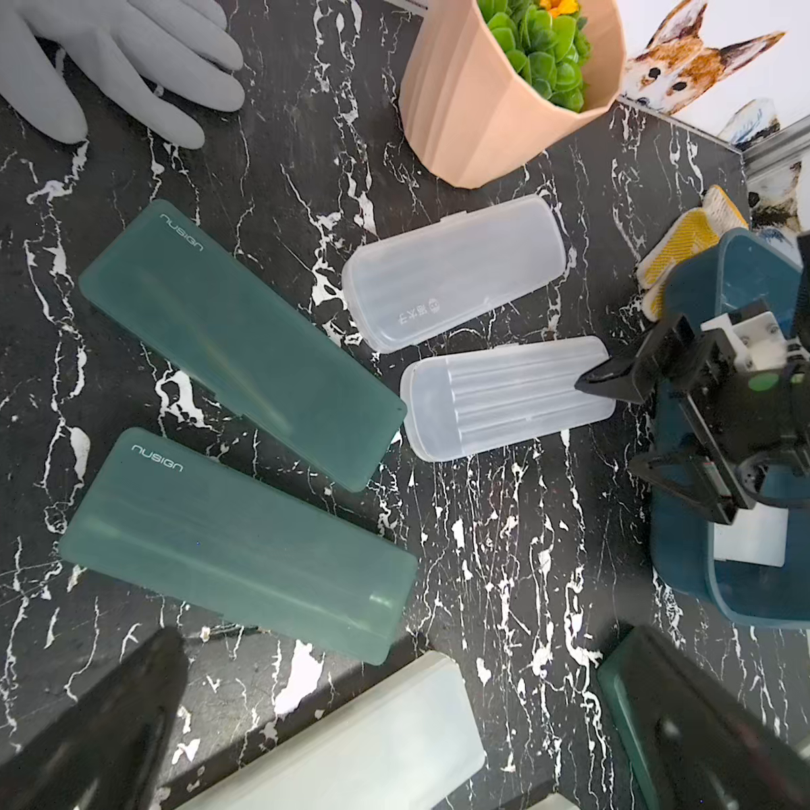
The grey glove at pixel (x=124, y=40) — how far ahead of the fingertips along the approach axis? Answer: 10.2in
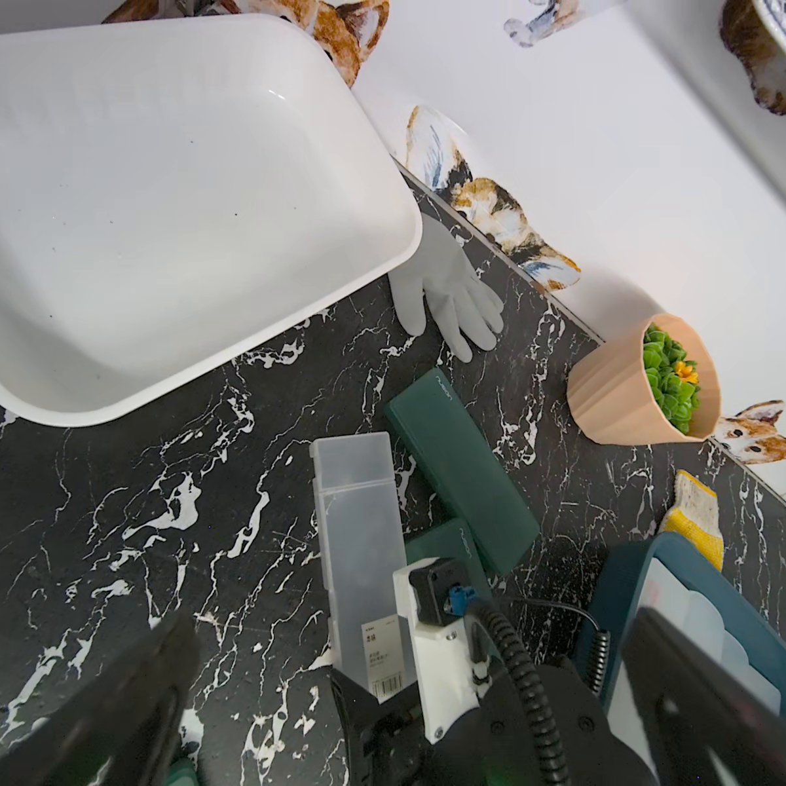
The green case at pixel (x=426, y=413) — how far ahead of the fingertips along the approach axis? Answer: 12.1in
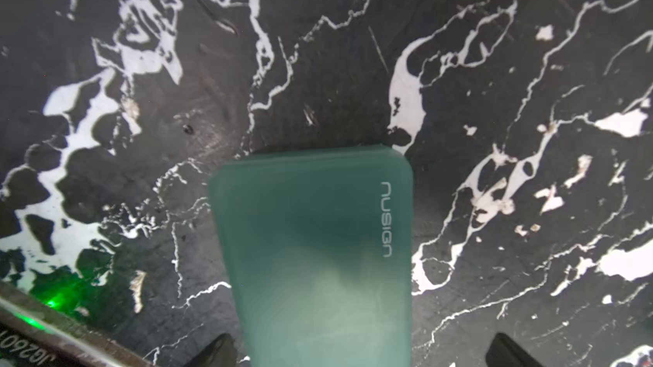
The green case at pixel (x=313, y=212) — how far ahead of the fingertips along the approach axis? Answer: 0.5in
